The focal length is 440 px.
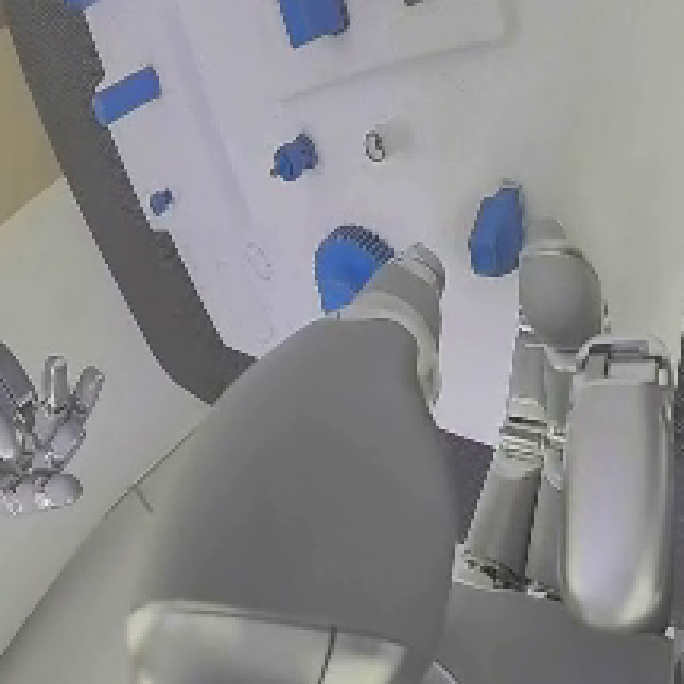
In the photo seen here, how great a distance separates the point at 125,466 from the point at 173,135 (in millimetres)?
1422

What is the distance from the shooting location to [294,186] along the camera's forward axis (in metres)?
0.21

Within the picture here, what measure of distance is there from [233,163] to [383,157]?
0.383 feet

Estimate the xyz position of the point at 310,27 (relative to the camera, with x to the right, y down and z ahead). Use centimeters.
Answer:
(-1.3, -7.8, 12.2)

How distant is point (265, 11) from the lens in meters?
0.15

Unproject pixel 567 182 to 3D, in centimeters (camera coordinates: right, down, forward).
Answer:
(6.5, -3.8, 11.2)

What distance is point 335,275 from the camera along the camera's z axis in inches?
7.76

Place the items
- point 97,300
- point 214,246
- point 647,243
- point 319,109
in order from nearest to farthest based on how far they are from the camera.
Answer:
point 647,243
point 319,109
point 214,246
point 97,300

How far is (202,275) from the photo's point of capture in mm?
352

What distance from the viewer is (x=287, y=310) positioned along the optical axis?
0.913 ft

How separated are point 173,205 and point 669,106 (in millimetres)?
290

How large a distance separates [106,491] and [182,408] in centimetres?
37.0

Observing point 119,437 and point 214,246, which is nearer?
point 214,246

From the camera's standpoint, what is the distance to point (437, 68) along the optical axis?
0.12m

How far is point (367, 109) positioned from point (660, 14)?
10.2 cm

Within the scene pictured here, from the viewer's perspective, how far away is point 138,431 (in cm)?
146.7

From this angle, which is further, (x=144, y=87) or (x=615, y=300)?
(x=144, y=87)

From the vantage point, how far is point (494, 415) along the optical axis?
190 mm

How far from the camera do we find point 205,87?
21.3 cm

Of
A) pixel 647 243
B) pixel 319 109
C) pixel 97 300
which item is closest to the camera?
pixel 647 243

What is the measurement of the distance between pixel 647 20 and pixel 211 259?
0.972 ft

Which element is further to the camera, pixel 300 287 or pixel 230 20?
pixel 300 287

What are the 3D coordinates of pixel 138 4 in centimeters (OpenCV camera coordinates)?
(-13.0, -15.7, 22.0)
